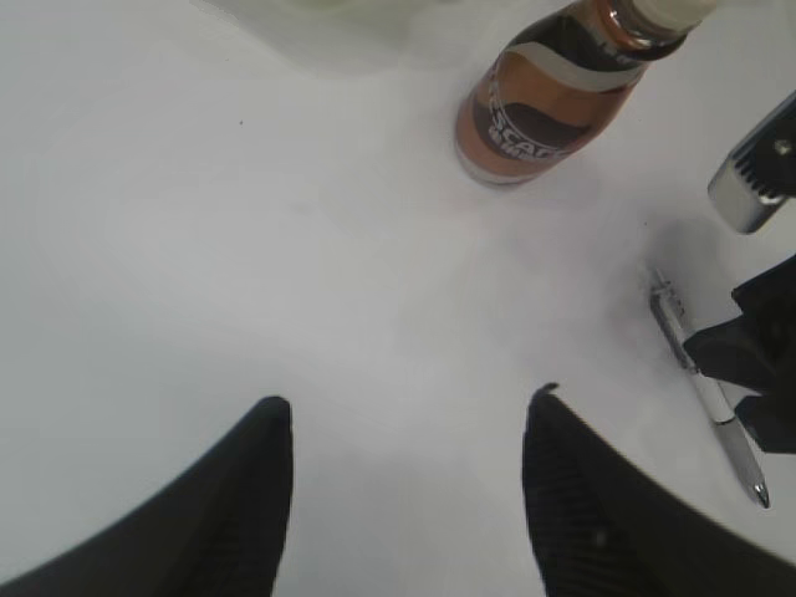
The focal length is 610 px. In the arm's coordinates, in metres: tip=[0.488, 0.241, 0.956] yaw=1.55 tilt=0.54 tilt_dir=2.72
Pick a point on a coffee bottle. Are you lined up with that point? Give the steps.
Coffee bottle: at (565, 75)
Going straight down, the gripper lands at: (315, 387)
Gap right in the picture ≈ 0.081 m
Gap up in the picture ≈ 0.125 m
Picture right, in the arm's axes = (cos(yaw), sin(yaw)) = (cos(1.55), sin(1.55)) = (0.021, 1.000)
Picture up, in the arm's axes = (-sin(yaw), cos(yaw)) = (-1.000, 0.021)
Move = gap right * picture right + gap up * picture up = 0.081 * (0.021, 1.000) + 0.125 * (-1.000, 0.021) = (-0.123, 0.084) m
New position = tip + move = (0.488, 0.241) + (-0.123, 0.084) = (0.365, 0.325) m
Distance to move = sqrt((-0.123)^2 + 0.084^2) = 0.149 m
Lined up (within 0.02 m)? 0.149 >= 0.02, so no
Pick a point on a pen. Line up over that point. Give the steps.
Pen: at (664, 304)
Going straight down, the gripper lands at: (315, 387)
Gap right in the picture ≈ 0.193 m
Gap up in the picture ≈ 0.048 m
Picture right, in the arm's axes = (cos(yaw), sin(yaw)) = (cos(1.55), sin(1.55)) = (0.021, 1.000)
Picture up, in the arm's axes = (-sin(yaw), cos(yaw)) = (-1.000, 0.021)
Move = gap right * picture right + gap up * picture up = 0.193 * (0.021, 1.000) + 0.048 * (-1.000, 0.021) = (-0.044, 0.194) m
New position = tip + move = (0.488, 0.241) + (-0.044, 0.194) = (0.444, 0.435) m
Distance to move = sqrt((-0.044)^2 + 0.194^2) = 0.199 m
Already lined up (within 0.02 m)? 0.199 >= 0.02, so no
